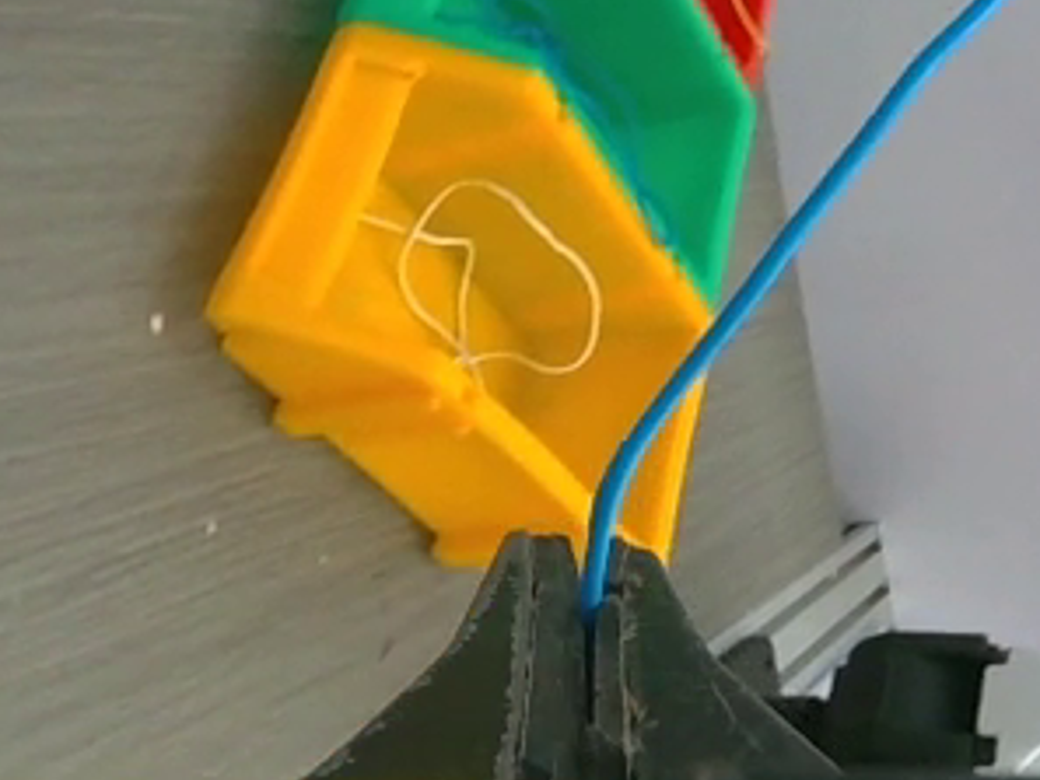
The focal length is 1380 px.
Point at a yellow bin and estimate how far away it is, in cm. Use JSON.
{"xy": [534, 264], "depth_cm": 51.5}
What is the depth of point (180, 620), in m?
0.394
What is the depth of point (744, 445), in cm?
75.0
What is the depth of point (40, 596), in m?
0.354
